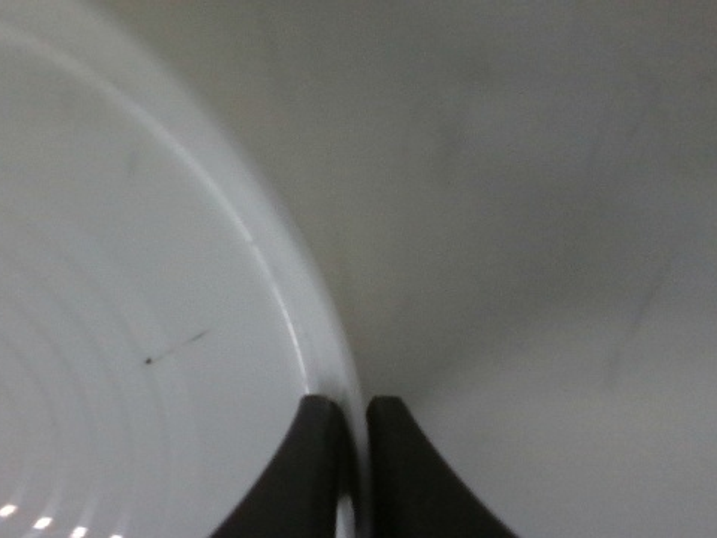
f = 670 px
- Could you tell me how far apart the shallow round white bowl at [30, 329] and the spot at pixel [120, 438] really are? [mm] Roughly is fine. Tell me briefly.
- Around 28 millimeters, point to point.
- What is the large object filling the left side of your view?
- A round white dish, like a plate or shallow bowl
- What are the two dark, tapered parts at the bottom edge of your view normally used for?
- Gripping and holding objects
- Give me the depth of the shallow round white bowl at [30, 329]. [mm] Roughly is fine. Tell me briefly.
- Looks like 131 millimeters.
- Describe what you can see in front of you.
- A round white dish-like object with a raised rim and faint concentric rings is partly in view on the left, with a small dark mark on it. It rests on a pale grey, scuffed surface. The two dark tips of my gripper are at the bottom, on either side of the rim, and the image is somewhat blurry.
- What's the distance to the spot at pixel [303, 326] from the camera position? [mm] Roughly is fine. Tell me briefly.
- 134 millimeters or so.
